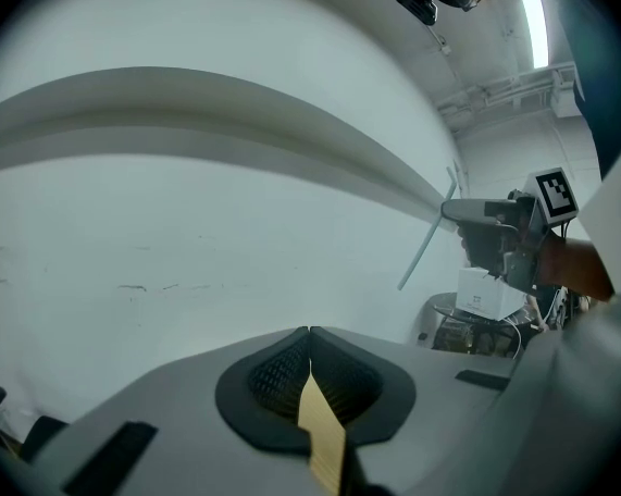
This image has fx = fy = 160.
distance from camera to pixel <280, 222>, in mm?
Answer:
495 mm
Check whether the distance from the camera to pixel <439, 153> is below 500 mm.
Answer:
no
Report the depth value at pixel <258, 301>. (in mm)
Answer:
457 mm
what depth is pixel <318, 207> at
(in mm)
Answer:
571 mm
How far does pixel <287, 138> sit from pixel <439, 153>, in mm?
Answer:
1395 mm
